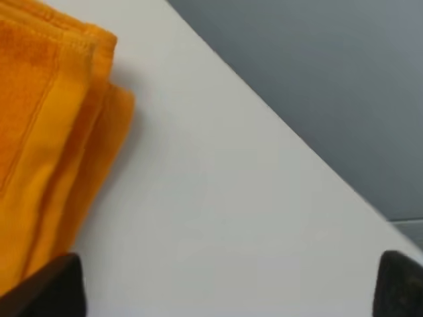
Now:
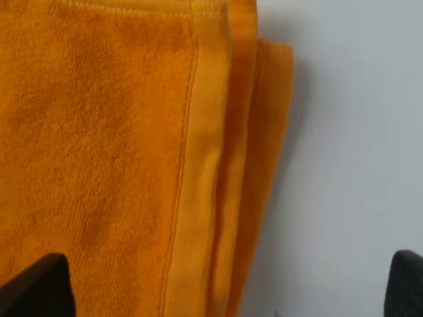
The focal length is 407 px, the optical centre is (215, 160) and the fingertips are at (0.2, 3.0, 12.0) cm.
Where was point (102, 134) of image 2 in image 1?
out of view
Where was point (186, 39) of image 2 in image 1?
[48, 59]
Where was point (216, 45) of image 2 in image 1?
[76, 75]
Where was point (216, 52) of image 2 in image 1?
[75, 81]
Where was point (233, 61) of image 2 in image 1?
[87, 94]
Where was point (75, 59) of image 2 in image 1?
out of view
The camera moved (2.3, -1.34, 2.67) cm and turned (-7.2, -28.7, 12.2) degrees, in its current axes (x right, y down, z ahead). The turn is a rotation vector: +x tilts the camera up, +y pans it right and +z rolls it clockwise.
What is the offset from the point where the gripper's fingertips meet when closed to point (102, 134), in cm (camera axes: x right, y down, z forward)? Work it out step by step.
In image 1: out of view, so can't triangulate
Depth: about 18.9 cm
Right of the camera = (x - centre x) * depth / focal length = (102 - 215) * 18.9 / 407 = -5.2 cm
Down from the camera = (y - centre y) * depth / focal length = (134 - 160) * 18.9 / 407 = -1.2 cm
From the fingertips = (right, down, depth) - fingertips = (-5.2, -1.2, 18.9) - (0.2, 3.0, 12.0) = (-5.4, -4.2, 6.9) cm
Would closing now pinch that exact spot? no
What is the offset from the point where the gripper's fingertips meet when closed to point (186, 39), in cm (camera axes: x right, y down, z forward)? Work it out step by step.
In image 1: (48, 59)
Lens distortion: small
With the camera's turn undone = (48, 59) rotated by (7.2, 28.7, -12.2) degrees = (236, 28)
Disparity in x = 236 - 186 = 50 px
Pixels from centre = 236 - 215 = 21 px
Depth = (focal length * move right - pixels from centre * move ahead) / disparity = (407 * 2.3 - 21 * 2.67) / 50 = (936.1 - 56.07) / 50 = 880.03 / 50 = 17.6 cm
Right of the camera = (x - centre x) * depth / focal length = (186 - 215) * 17.6 / 407 = -1.3 cm
Down from the camera = (y - centre y) * depth / focal length = (39 - 160) * 17.6 / 407 = -5.2 cm
From the fingertips = (right, down, depth) - fingertips = (-1.3, -5.2, 17.6) - (0.2, 3.0, 12.0) = (-1.5, -8.2, 5.6) cm
Would closing now pinch that exact spot? no
